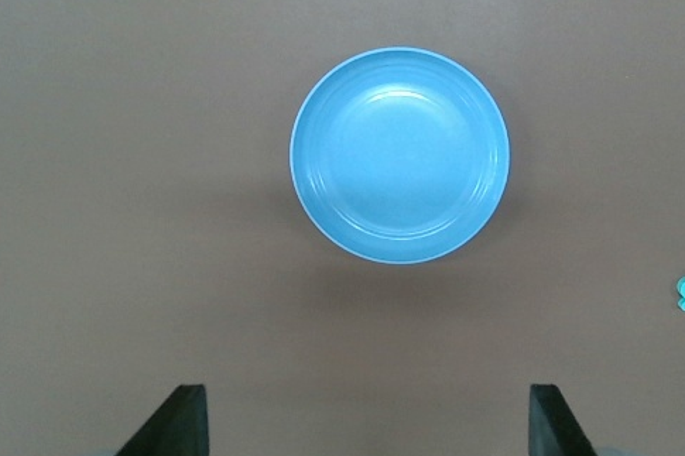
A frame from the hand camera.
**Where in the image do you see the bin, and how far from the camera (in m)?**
no bin in this image

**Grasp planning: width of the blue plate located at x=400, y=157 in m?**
0.197

